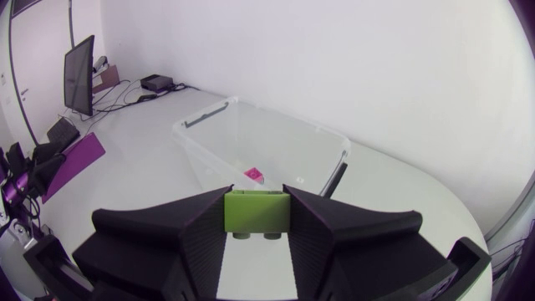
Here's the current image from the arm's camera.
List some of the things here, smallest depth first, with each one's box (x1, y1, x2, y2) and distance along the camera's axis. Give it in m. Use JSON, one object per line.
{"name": "pink toy block", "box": [244, 167, 264, 184], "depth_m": 0.420}
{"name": "clear plastic bin", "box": [173, 97, 350, 195], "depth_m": 0.480}
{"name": "black power adapter box", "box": [140, 74, 174, 93], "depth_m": 0.906}
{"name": "brown cardboard box", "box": [92, 65, 120, 94], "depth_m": 1.562}

